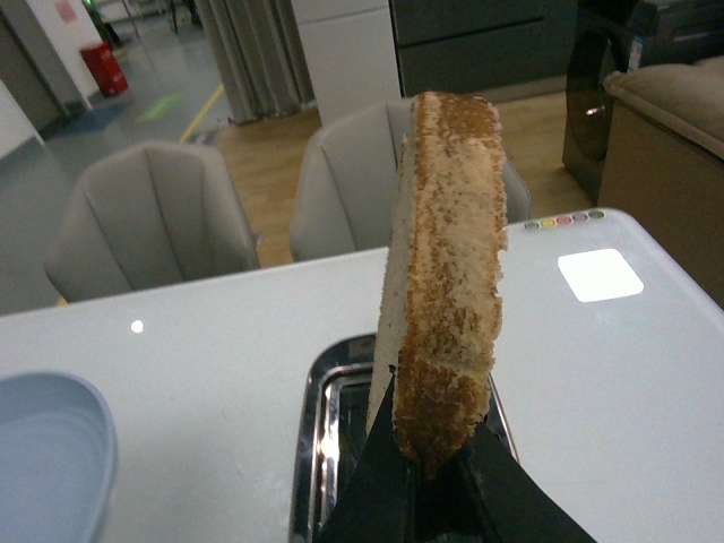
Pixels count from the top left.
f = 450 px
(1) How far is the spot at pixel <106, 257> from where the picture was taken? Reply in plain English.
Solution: The spot at pixel <106, 257> has a depth from the camera of 101.1 centimeters.
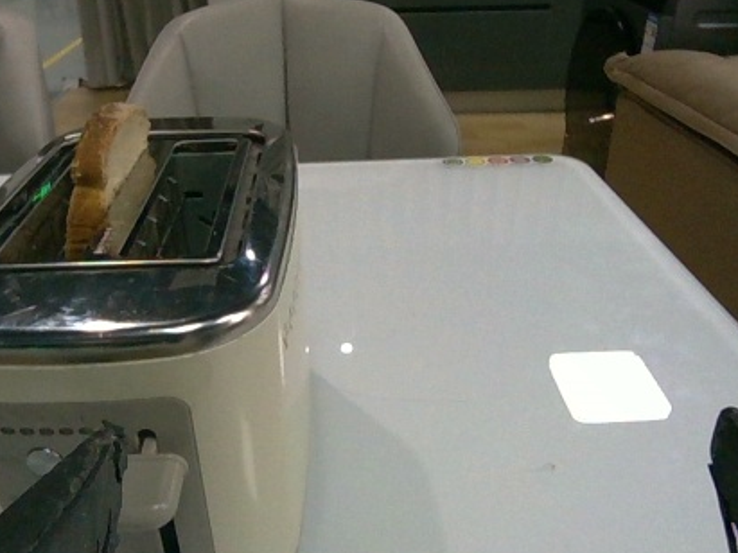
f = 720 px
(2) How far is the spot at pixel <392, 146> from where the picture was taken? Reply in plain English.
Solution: The spot at pixel <392, 146> has a depth from the camera of 102.3 centimeters.
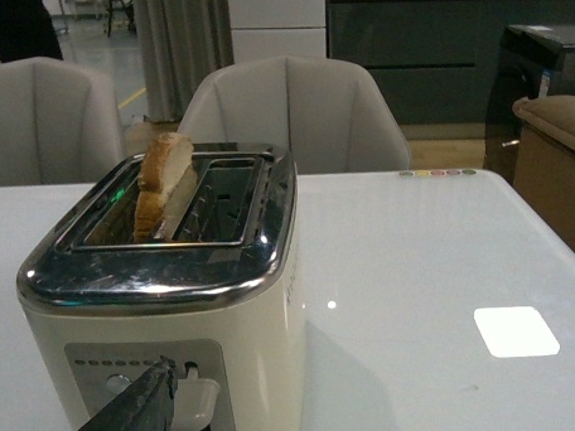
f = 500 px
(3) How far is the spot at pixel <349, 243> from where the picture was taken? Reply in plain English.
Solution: The spot at pixel <349, 243> has a depth from the camera of 67.1 centimeters.
